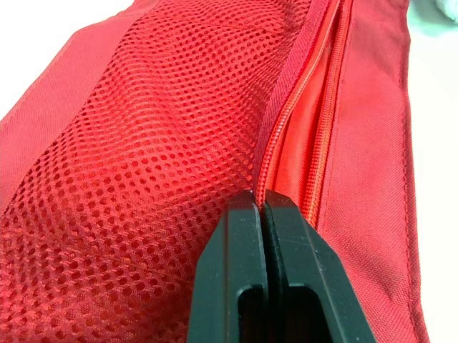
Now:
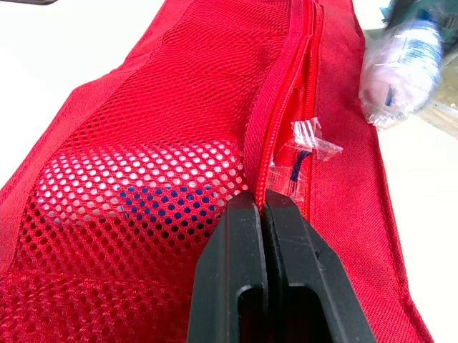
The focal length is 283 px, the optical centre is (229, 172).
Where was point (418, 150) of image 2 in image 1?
out of view
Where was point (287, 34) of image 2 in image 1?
out of view
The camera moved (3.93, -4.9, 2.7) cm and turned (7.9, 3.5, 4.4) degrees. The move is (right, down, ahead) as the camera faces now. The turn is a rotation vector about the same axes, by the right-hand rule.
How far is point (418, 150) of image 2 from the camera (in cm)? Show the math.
Same point in image 1: out of view, so can't triangulate
Depth by eye ≈ 13.7 cm
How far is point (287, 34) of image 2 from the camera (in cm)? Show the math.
Same point in image 1: out of view, so can't triangulate
Depth by eye ≈ 17.6 cm
